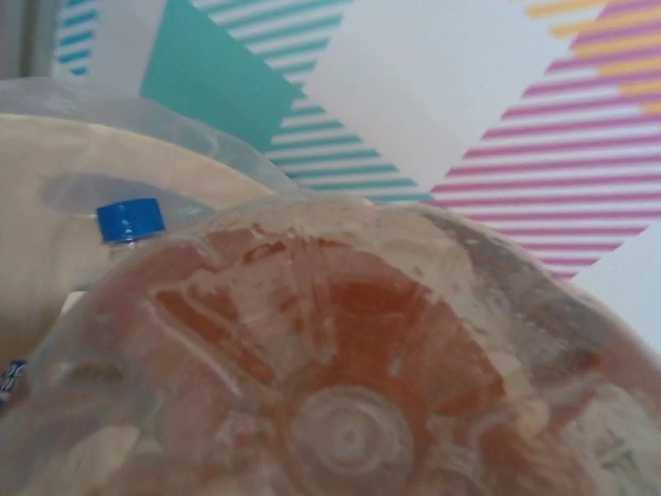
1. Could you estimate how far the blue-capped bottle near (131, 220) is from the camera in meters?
0.198 metres
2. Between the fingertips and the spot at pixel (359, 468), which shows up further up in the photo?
the fingertips
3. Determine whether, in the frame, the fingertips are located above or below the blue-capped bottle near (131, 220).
below
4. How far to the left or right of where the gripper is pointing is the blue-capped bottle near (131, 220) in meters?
left by 0.095 metres
